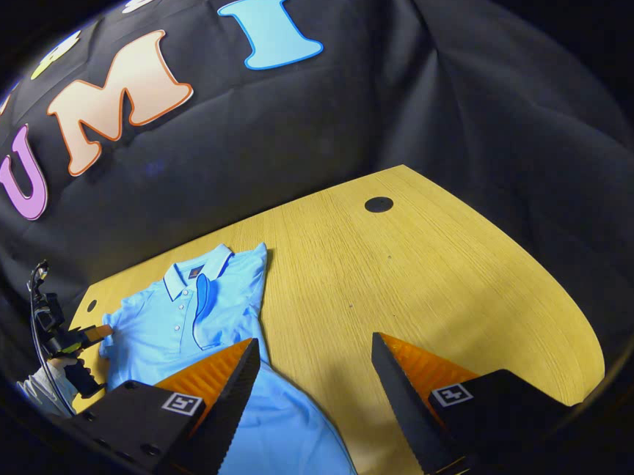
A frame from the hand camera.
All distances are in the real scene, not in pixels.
**How far do you reckon pixel (384, 273) is from pixel (180, 239)? Round it. Don't use digits.**
forty-eight centimetres

**Given pixel (246, 225) and pixel (384, 273), return the one farther from the camera.**
pixel (246, 225)

**From this vantage point, how far off is pixel (428, 154)? Round it. Don't use digits.**
fifty-seven centimetres

**Estimate the camera's range to pixel (426, 138). Round it. Don't use digits.**
fifty-four centimetres

**Of pixel (370, 330) and pixel (228, 160), which is a longer way from the camera?**
pixel (228, 160)

**Report the depth value at pixel (180, 239). Round it. Don't use digits.**
fifty-two centimetres

